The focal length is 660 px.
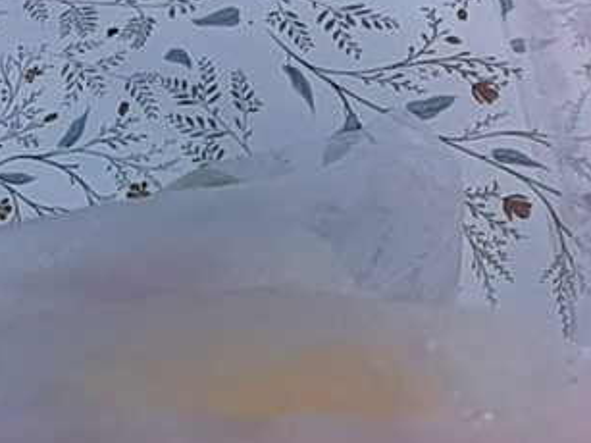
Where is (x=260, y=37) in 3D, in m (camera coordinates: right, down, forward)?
(-0.020, -0.115, 0.400)

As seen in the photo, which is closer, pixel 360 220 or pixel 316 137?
pixel 360 220

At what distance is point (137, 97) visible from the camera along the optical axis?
39.1cm

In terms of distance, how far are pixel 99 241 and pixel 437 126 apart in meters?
0.194

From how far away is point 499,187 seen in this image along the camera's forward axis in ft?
1.081

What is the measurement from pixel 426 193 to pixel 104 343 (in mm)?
180

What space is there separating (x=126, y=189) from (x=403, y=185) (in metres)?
0.152

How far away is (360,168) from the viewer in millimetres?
344

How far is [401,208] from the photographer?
12.97 inches

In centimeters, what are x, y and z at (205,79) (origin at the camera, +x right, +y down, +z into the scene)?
(-5.4, -8.6, 38.9)

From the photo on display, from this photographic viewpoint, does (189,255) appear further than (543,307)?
Yes

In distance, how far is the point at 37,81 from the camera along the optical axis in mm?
412

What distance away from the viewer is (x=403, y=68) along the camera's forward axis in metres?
0.374

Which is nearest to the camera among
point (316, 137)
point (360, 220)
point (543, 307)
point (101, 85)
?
point (543, 307)

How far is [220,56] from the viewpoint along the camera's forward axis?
397 mm

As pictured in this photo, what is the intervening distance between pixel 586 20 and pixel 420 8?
10.6cm

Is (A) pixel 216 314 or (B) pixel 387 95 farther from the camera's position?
(B) pixel 387 95

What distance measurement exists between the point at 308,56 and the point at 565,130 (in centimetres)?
15.4

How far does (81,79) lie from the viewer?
1.331 ft

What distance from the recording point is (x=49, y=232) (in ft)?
1.147

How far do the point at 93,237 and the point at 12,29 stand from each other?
208 millimetres

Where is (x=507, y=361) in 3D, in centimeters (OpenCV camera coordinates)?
(9.9, 6.3, 29.0)

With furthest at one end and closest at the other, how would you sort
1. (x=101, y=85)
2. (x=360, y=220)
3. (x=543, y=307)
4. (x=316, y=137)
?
(x=101, y=85) → (x=316, y=137) → (x=360, y=220) → (x=543, y=307)
